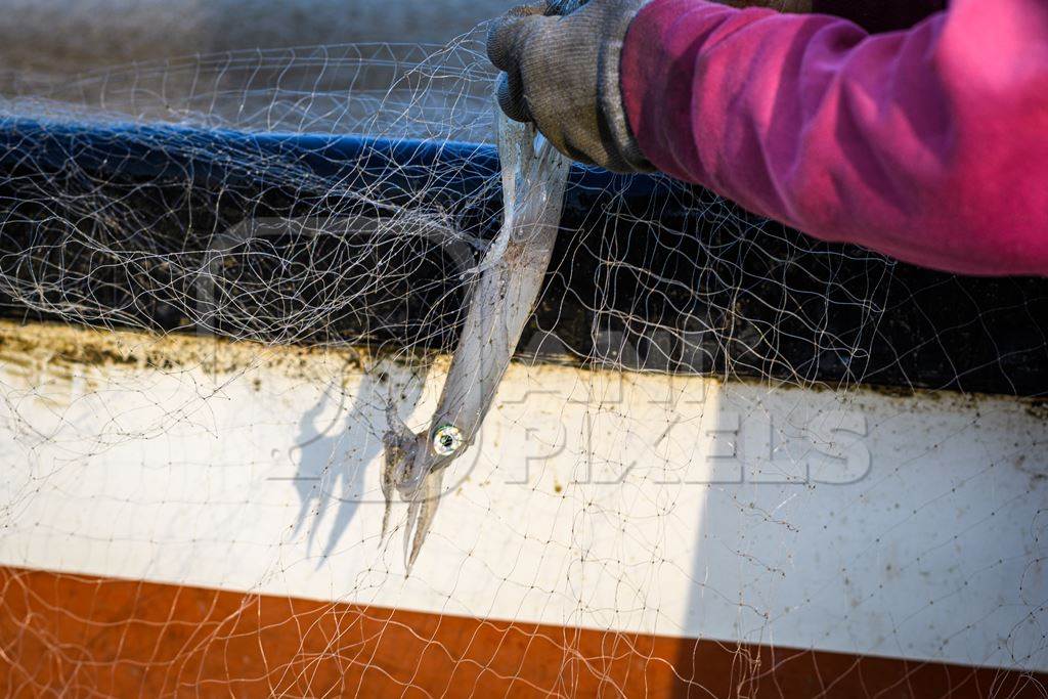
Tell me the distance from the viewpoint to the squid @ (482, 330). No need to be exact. 73 centimeters.
